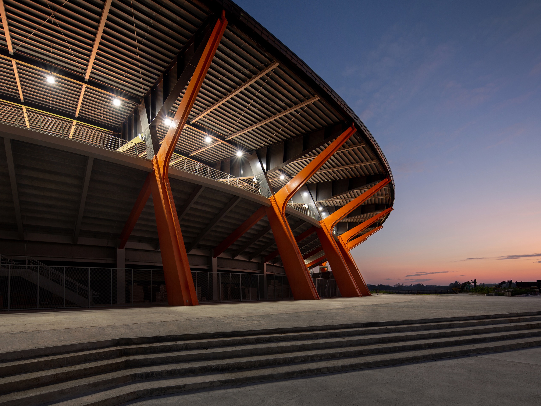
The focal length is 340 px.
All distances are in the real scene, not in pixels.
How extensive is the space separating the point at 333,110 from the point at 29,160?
657 inches

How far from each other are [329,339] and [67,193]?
17.6m

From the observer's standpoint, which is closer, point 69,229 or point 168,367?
point 168,367

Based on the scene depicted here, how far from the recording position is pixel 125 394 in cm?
408

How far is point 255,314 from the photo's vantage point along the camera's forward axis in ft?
32.5

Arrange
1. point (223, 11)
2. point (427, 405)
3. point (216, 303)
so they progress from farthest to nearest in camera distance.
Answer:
point (216, 303) > point (223, 11) > point (427, 405)

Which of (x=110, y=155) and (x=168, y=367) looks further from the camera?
(x=110, y=155)

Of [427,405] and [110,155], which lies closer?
[427,405]

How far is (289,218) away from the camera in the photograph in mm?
30277

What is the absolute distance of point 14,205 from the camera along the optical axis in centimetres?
1807

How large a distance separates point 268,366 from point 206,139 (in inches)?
793

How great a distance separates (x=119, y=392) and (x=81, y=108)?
20162 mm

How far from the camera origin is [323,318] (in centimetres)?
852

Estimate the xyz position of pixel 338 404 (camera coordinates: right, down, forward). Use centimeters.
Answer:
(75, 222, 375)

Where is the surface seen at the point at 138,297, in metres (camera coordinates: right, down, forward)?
(-8.45, 6.04, 21.68)

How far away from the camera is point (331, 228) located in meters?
33.4

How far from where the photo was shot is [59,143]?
14604mm

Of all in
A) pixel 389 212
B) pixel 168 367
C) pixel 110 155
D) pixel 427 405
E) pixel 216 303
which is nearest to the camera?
pixel 427 405

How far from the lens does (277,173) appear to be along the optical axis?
3039cm

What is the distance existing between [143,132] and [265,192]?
31.6ft

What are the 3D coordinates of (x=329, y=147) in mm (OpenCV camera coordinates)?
(4006, -3767, 22979)

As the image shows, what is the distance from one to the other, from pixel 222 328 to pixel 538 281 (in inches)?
1790

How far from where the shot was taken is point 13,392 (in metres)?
3.96
